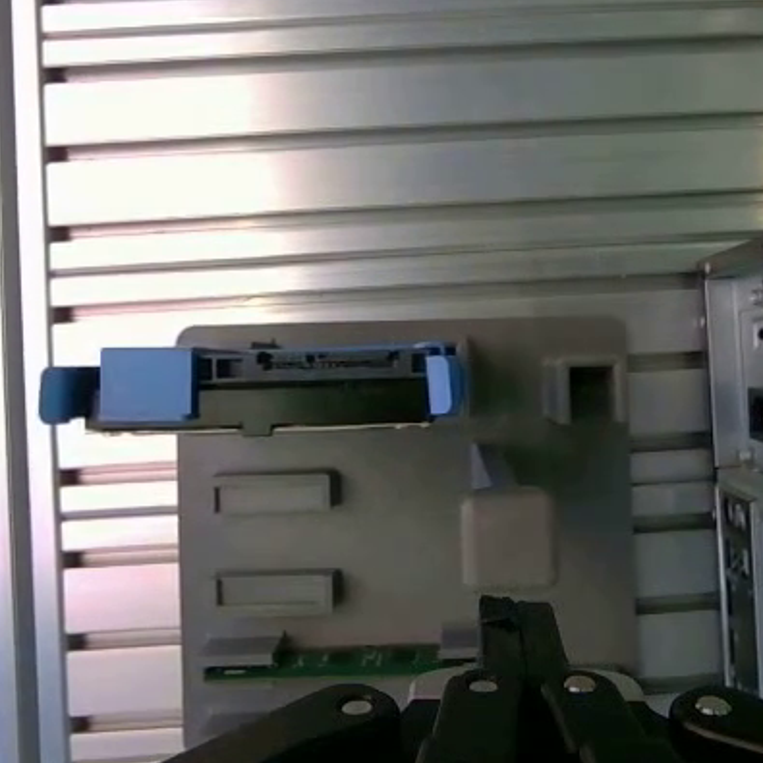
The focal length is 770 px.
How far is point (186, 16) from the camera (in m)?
0.378
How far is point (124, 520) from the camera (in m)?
0.369
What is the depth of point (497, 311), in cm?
37.7
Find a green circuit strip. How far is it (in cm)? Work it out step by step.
Pixel: (366, 659)
Edge pixels: (205, 668), (440, 659)
Size in pixels = √((440 - 205)² + (668 - 659)²) = 235 px
Actual size ≈ 10.6 cm
Depth = focal length · actual size / size in pixels = 770 · 10.6 / 235 = 34.7 cm
